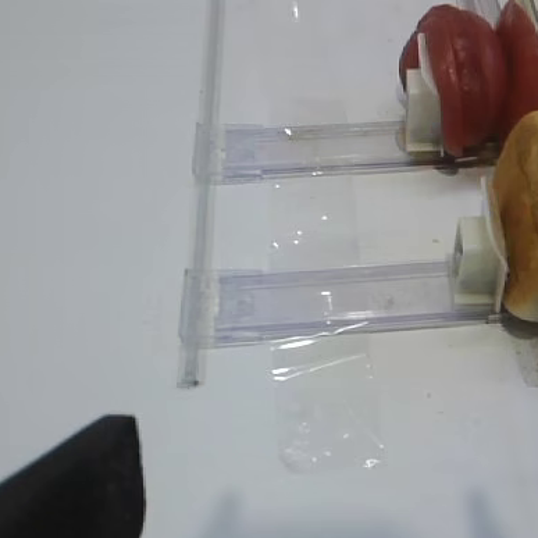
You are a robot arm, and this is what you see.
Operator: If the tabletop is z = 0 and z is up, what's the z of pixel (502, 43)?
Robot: 2.2 inches
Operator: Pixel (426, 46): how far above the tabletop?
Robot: 2.2 inches
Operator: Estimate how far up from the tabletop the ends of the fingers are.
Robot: 6.1 inches
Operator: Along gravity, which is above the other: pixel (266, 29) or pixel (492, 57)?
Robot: pixel (492, 57)
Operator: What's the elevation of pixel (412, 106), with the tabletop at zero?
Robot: 1.4 inches
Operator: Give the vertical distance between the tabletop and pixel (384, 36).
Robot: 0.0 inches
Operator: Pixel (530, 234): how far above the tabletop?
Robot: 2.2 inches
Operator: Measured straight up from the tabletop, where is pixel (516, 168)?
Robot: 2.3 inches
